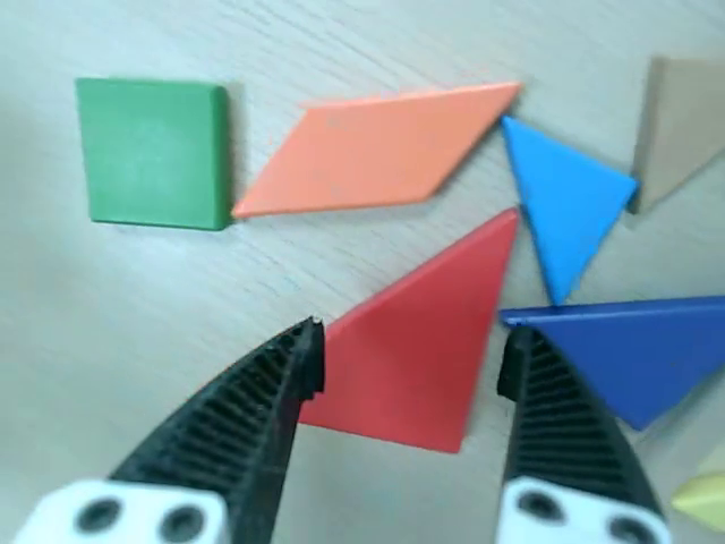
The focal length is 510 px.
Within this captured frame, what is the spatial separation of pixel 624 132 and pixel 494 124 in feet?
0.102

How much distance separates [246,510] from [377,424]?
7.9cm

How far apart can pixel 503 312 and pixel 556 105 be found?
0.180 feet

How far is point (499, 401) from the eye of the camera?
0.494ft

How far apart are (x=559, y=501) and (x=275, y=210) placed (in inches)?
3.79

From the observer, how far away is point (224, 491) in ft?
0.259

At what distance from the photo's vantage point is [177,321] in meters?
0.157

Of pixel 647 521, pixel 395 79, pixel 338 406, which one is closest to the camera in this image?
pixel 647 521

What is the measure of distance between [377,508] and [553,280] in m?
0.092

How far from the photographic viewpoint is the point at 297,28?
0.130m

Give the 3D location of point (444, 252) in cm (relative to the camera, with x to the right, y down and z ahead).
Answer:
(2.4, -0.4, 13.9)

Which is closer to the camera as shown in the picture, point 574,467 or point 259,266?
point 574,467

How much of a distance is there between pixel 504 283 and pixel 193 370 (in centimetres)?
9.8

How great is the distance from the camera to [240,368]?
10.8 cm

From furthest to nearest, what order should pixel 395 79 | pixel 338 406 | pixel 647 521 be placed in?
1. pixel 338 406
2. pixel 395 79
3. pixel 647 521

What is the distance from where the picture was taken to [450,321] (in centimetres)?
14.1

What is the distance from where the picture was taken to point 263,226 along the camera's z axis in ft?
0.475

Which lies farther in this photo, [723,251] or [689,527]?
[689,527]

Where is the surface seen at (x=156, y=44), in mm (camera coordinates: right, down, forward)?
(-52, -58, 136)

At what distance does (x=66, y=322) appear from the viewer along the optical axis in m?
0.162

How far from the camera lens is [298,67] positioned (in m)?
0.132

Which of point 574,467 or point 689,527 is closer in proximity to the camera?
point 574,467

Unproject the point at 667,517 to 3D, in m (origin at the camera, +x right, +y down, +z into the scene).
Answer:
(0.094, 0.075, 0.154)
